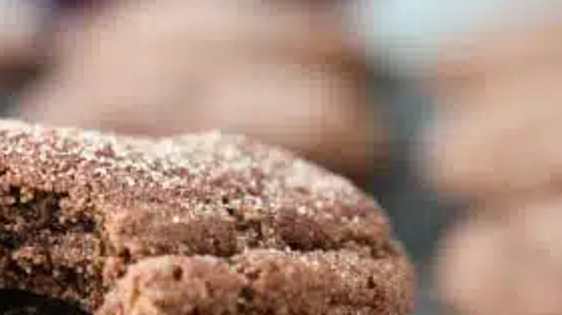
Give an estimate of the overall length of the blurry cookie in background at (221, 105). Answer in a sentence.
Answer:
Based on the photo, the length of the blurry cookie in background at (221, 105) is estimated at 2.9 in.
